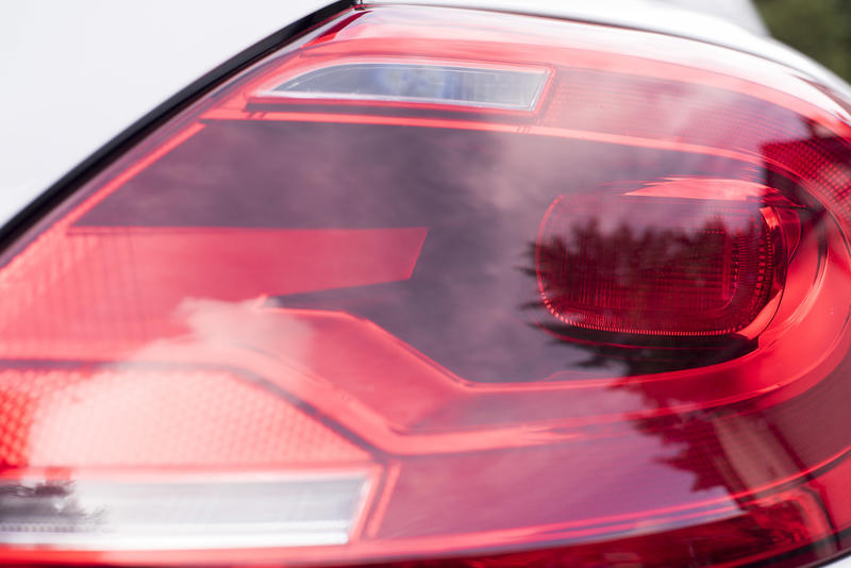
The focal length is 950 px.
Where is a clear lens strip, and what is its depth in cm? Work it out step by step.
Location: (419, 84)
Opposite edges: (262, 93), (543, 86)
Apparent span = √((543 − 262)² + (93 − 86)²) = 281 px
True span ≈ 10.2 cm
Distance = focal length × true span ÷ apparent span = 950 × 10.2 ÷ 281 = 34.5 cm
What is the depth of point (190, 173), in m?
0.340
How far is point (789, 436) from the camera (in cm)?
36.8
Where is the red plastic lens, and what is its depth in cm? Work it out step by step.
Location: (660, 264)
Opposite edges: (536, 262), (783, 266)
Apparent span = √((783 − 536)² + (266 − 262)²) = 247 px
True span ≈ 9.1 cm
Distance = focal length × true span ÷ apparent span = 950 × 9.1 ÷ 247 = 35.0 cm
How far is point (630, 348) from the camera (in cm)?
35.8
